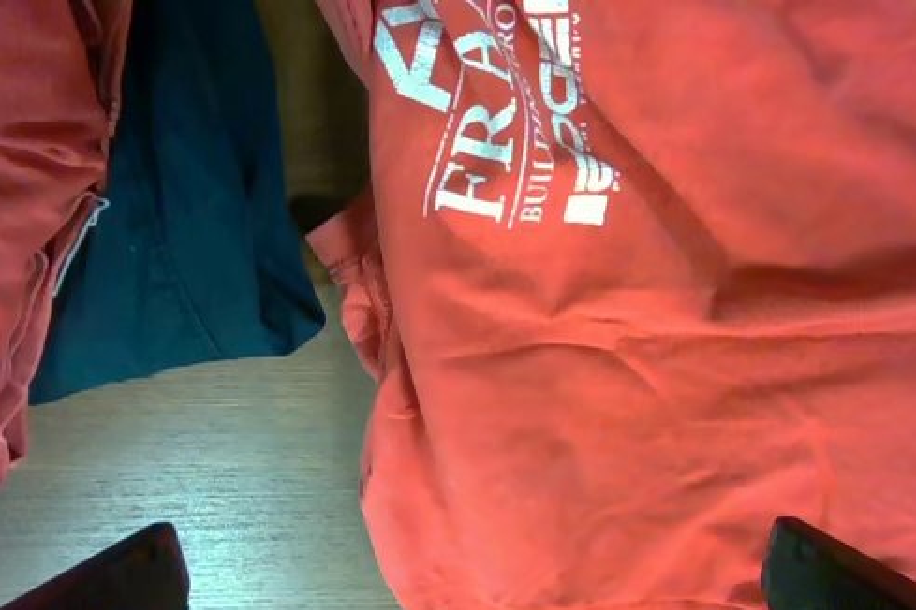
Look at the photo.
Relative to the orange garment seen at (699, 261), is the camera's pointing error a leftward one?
yes

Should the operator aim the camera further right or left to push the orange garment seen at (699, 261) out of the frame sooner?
left

